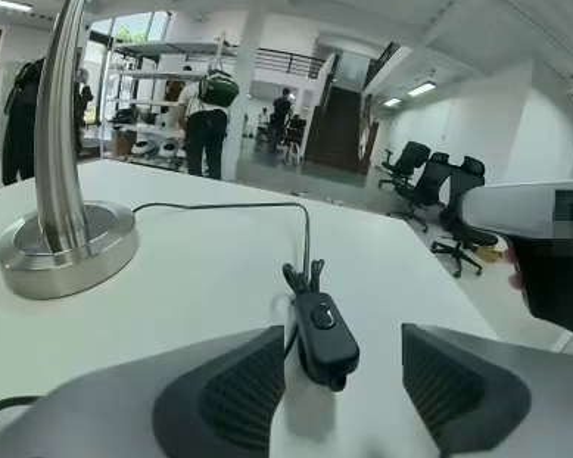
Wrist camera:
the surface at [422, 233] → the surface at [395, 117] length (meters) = 4.46
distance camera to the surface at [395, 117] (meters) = 5.33
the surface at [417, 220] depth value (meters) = 2.83
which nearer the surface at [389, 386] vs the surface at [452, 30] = surface at [389, 386]
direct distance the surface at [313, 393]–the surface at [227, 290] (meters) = 0.11
